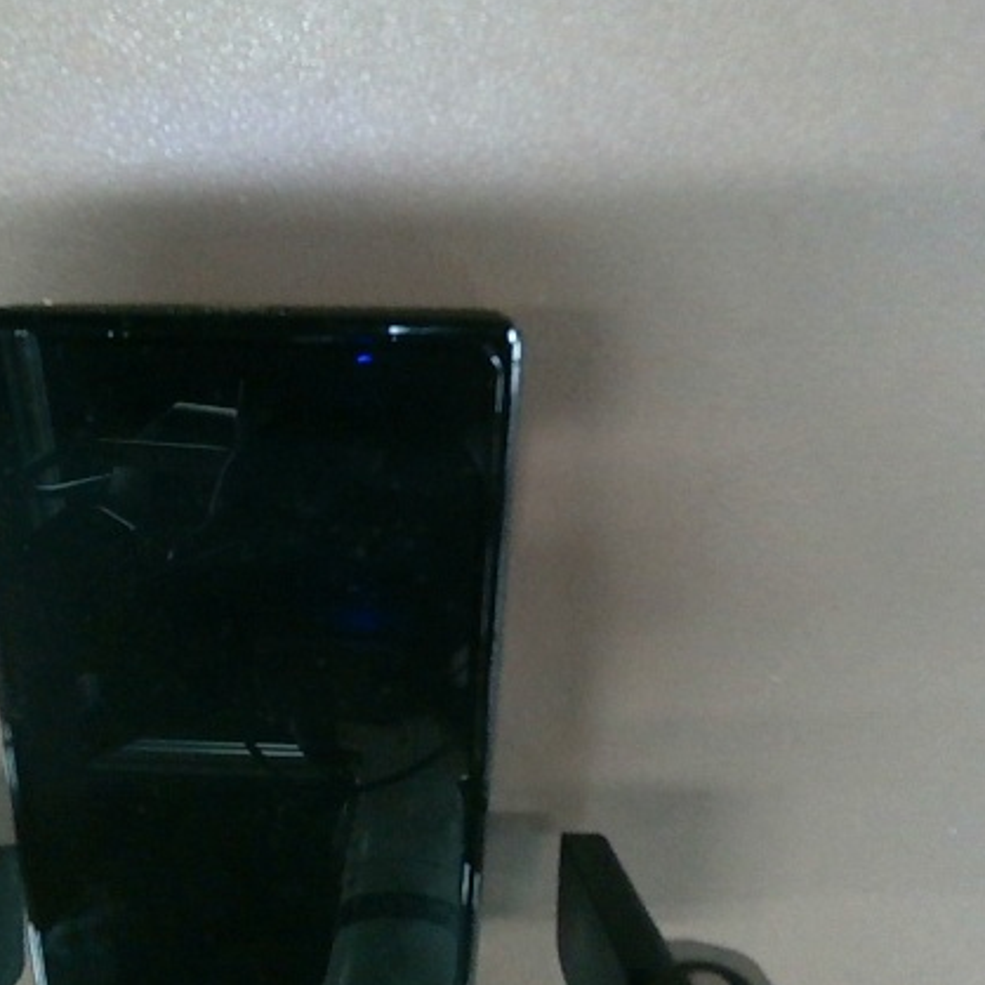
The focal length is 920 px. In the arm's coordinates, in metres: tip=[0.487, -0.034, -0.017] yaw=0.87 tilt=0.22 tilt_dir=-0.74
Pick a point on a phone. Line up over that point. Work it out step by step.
Phone: at (241, 507)
Where the gripper would land: (299, 854)
Offset right in the image ≈ -0.004 m
Offset up in the image ≈ 0.076 m
Image right, in the arm's axes = (cos(yaw), sin(yaw)) = (cos(0.87), sin(0.87)) = (0.645, 0.764)
Image up, in the arm's axes = (-sin(yaw), cos(yaw)) = (-0.764, 0.645)
Move = offset right · image right + offset up · image up = -0.004 · (0.645, 0.764) + 0.076 · (-0.764, 0.645) = (-0.061, 0.046) m
Target = tip + move = (0.487, -0.034) + (-0.061, 0.046) = (0.426, 0.012) m
Length of the move = √((-0.061)² + 0.046²) = 0.076 m
Lined up already (within 0.02 m)? 0.076 ≥ 0.02, so no
